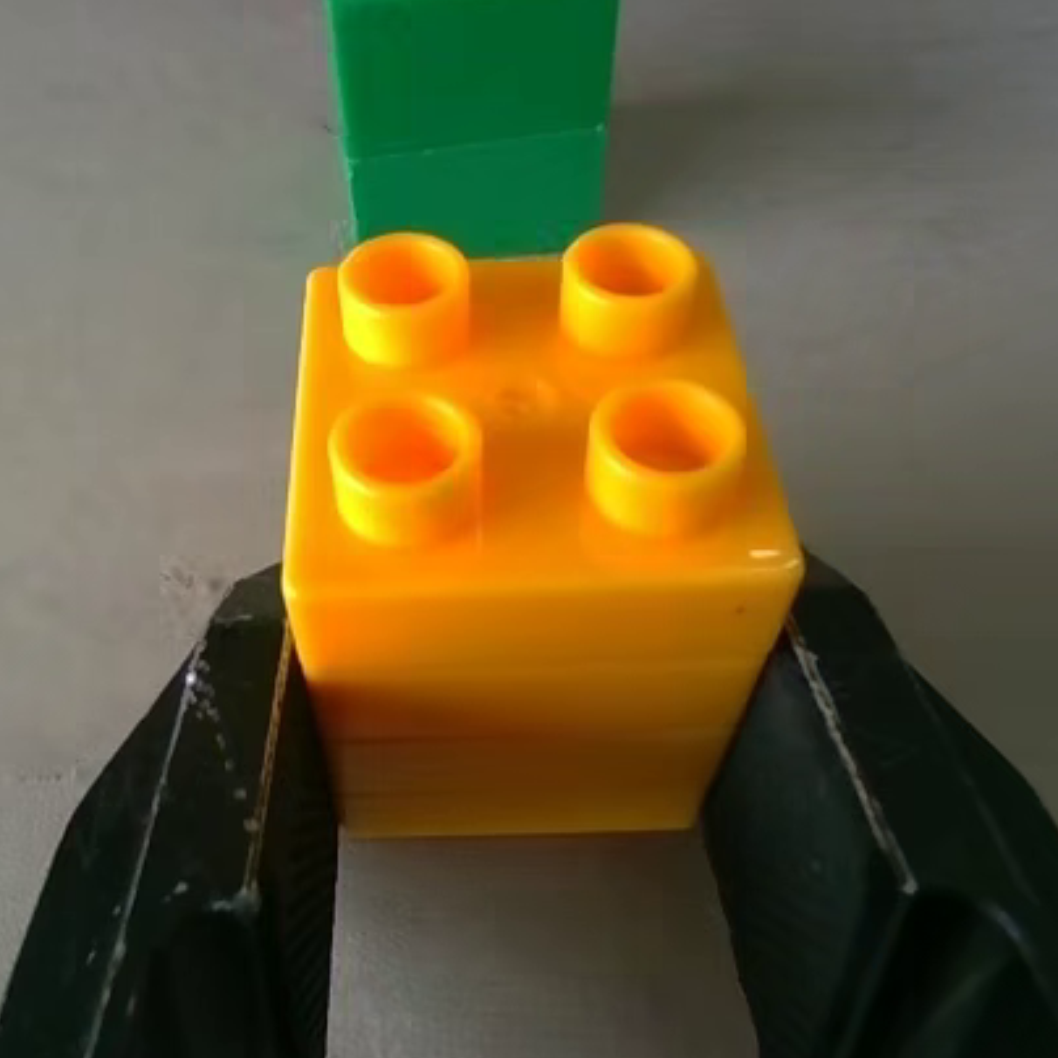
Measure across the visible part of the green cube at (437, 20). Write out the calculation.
Physical size ≈ 3.1 cm
Endpoints: (331, 20), (614, 20)
Size in pixels = 614 - 331 = 283 px
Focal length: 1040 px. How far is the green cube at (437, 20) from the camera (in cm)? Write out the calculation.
Distance = focal length * physical size / size in pixels = 1040 * 3.1 / 283 = 11.4 cm
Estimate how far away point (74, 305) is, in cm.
13.0
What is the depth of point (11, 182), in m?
0.14
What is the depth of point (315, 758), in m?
0.08
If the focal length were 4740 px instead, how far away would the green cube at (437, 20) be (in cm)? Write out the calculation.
Distance = focal length * physical size / size in pixels = 4740 * 3.1 / 283 = 51.9 cm
